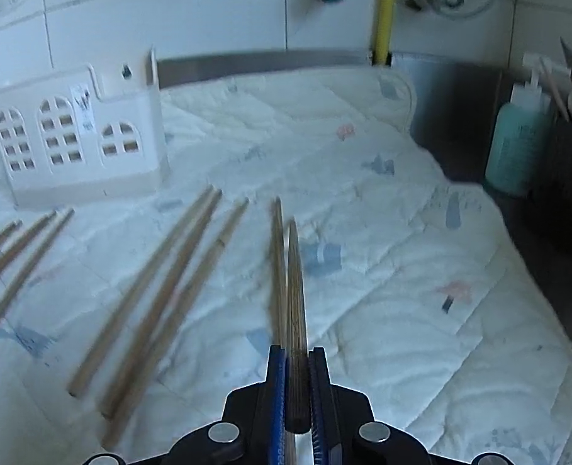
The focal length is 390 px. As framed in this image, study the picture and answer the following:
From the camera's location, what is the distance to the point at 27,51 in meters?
0.43

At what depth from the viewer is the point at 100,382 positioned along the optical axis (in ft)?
0.63

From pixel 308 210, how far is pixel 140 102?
18.9cm

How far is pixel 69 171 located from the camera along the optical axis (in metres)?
0.36

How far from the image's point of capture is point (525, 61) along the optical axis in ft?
1.09

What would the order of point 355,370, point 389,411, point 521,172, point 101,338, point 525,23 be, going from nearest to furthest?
point 389,411
point 355,370
point 101,338
point 521,172
point 525,23

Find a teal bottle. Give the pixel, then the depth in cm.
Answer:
(513,148), 36.4 cm

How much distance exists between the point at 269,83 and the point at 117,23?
0.23 meters

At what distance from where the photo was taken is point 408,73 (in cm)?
46.6

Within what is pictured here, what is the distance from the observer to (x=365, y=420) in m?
0.08

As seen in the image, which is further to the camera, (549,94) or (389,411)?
(549,94)

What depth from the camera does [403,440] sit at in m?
0.07

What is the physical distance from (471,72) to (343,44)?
0.600ft

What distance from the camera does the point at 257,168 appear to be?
420 millimetres

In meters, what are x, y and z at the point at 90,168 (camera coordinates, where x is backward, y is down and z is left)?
(-0.358, -0.068, 0.200)

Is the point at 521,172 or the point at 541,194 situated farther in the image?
the point at 521,172

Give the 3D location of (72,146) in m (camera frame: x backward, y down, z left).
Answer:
(-0.342, -0.090, 0.214)

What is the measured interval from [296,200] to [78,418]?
25.7cm
